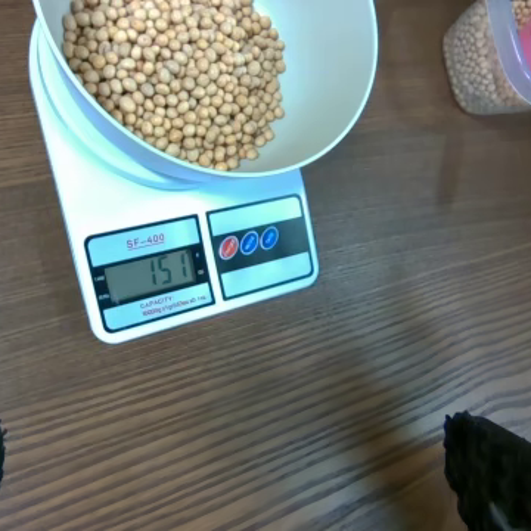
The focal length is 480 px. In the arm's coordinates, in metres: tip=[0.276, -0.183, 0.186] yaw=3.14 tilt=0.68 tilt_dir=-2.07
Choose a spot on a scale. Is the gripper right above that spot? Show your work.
Scale: pixel (191, 250)
Going straight down, the gripper lands at: (110, 365)
Gap right in the picture ~ 0.042 m
Gap up in the picture ~ 0.068 m
Picture right, in the arm's axes = (cos(yaw), sin(yaw)) = (cos(3.14), sin(3.14)) = (-1.000, 0.002)
Picture up, in the arm's axes = (-sin(yaw), cos(yaw)) = (-0.002, -1.000)
Move = gap right * picture right + gap up * picture up = 0.042 * (-1.000, 0.002) + 0.068 * (-0.002, -1.000) = (-0.042, -0.068) m
Target = tip + move = (0.276, -0.183) + (-0.042, -0.068) = (0.234, -0.251) m
Distance to move = sqrt((-0.042)**2 + (-0.068)**2) = 0.080 m
Lined up (within 0.02 m)? 0.080 >= 0.02, so no
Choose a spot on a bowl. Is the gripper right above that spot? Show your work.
Bowl: pixel (328, 28)
Going straight down, the gripper lands at: (110, 365)
Gap right in the picture ~ 0.103 m
Gap up in the picture ~ 0.190 m
Picture right, in the arm's axes = (cos(yaw), sin(yaw)) = (cos(3.14), sin(3.14)) = (-1.000, 0.002)
Picture up, in the arm's axes = (-sin(yaw), cos(yaw)) = (-0.002, -1.000)
Move = gap right * picture right + gap up * picture up = 0.103 * (-1.000, 0.002) + 0.190 * (-0.002, -1.000) = (-0.103, -0.190) m
Target = tip + move = (0.276, -0.183) + (-0.103, -0.190) = (0.173, -0.373) m
Distance to move = sqrt((-0.103)**2 + (-0.190)**2) = 0.216 m
Lined up (within 0.02 m)? 0.216 >= 0.02, so no
